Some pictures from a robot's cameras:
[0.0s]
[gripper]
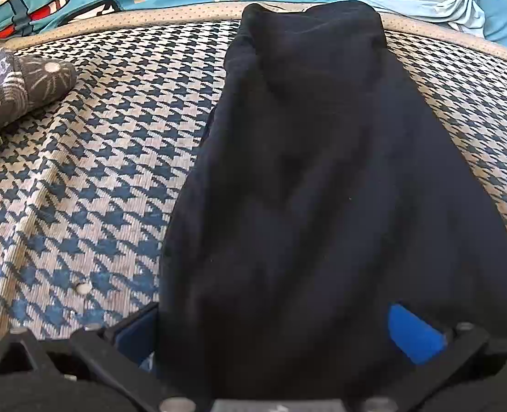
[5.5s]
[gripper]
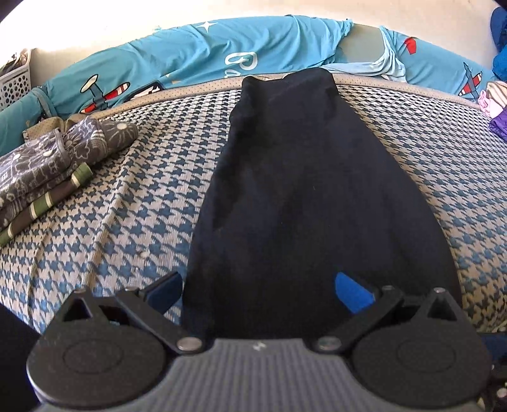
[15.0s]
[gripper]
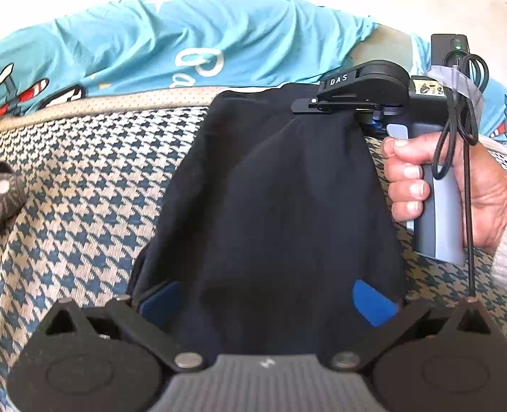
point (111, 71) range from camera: 13.1 inches
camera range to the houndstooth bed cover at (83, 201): 9.0 inches
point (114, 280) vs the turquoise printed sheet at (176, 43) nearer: point (114, 280)
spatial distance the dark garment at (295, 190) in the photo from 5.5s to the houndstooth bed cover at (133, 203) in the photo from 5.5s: 6.5 inches
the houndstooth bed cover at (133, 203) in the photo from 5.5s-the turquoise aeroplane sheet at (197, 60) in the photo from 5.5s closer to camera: the houndstooth bed cover
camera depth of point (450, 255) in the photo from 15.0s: 6.6 inches
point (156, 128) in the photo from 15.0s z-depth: 12.4 inches
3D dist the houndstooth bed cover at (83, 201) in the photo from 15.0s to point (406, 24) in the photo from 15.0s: 24.8 inches
